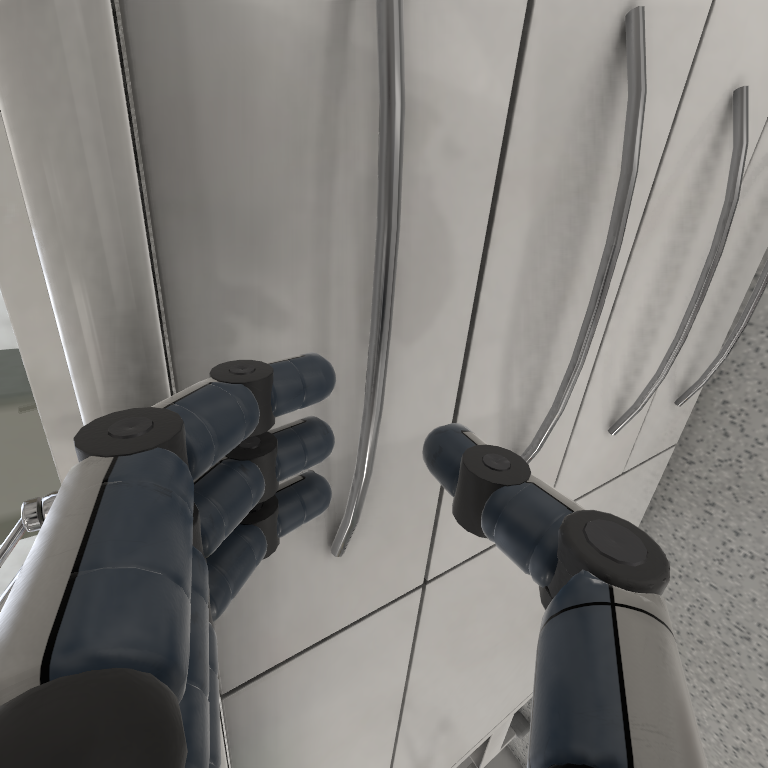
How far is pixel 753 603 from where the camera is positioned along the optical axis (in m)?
0.69

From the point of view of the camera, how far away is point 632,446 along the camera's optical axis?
0.50 metres

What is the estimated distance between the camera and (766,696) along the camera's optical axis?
69.5cm

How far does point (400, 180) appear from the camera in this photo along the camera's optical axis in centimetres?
14.5

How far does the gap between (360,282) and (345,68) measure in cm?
8.3

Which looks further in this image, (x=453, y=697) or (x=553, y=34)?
(x=453, y=697)

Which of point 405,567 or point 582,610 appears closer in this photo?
point 582,610

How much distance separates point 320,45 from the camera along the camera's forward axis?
142 millimetres

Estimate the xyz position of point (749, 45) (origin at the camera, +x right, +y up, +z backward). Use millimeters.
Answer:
(280, 259, -296)

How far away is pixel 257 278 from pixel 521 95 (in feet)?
0.55

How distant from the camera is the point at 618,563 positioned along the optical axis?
0.08 metres

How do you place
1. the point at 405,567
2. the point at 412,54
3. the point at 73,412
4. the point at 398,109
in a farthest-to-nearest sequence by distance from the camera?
the point at 73,412 → the point at 405,567 → the point at 412,54 → the point at 398,109

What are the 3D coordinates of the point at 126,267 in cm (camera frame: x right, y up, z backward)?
(-6.8, 3.1, -10.2)

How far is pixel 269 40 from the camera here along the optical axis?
13.3cm

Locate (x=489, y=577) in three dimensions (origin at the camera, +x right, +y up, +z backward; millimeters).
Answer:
(112, -206, -410)

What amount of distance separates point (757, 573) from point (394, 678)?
2.340ft

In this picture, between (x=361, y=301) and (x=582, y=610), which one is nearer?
(x=582, y=610)

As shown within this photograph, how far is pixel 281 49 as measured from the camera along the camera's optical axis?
0.14m

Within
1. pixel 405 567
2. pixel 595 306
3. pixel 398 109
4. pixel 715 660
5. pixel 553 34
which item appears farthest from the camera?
pixel 715 660

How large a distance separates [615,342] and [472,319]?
0.20 metres

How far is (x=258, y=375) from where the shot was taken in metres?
0.10

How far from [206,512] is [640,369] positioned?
462mm

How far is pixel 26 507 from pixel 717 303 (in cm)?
89.3
